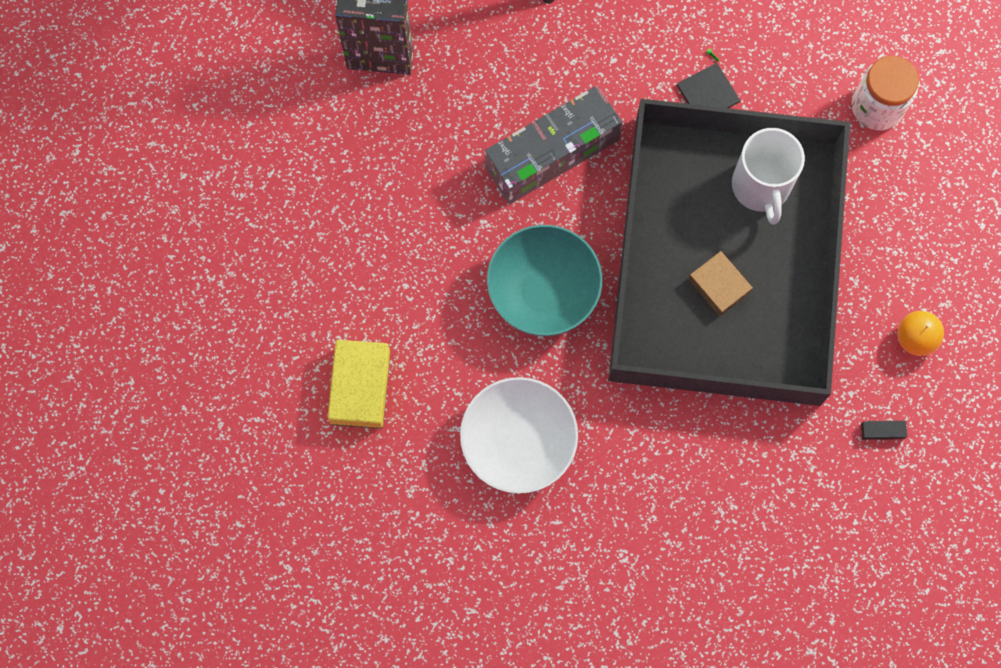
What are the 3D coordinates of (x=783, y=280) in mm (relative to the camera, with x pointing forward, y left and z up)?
(2332, -406, 77)

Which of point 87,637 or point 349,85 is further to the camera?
point 349,85

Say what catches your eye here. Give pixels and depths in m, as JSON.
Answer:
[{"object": "box", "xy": [375, 35], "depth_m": 2.293}, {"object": "block", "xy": [884, 429], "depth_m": 2.261}]

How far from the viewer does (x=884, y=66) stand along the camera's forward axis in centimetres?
230.8

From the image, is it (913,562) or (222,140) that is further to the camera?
(222,140)

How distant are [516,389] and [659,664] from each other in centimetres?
42.2

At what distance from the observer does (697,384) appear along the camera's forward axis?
2251 millimetres

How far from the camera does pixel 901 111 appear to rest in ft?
7.635

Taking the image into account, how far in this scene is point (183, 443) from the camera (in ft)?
7.463

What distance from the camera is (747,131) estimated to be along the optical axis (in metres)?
2.379

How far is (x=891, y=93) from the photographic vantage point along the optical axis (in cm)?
229.8

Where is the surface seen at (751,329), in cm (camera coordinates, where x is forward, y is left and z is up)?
(231.3, -35.7, 0.6)

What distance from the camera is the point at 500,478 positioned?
7.366ft

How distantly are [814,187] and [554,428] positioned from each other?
20.61 inches

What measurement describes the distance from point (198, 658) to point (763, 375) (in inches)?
34.36

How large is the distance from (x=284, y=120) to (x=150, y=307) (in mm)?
338

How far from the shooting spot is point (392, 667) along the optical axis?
7.208 ft
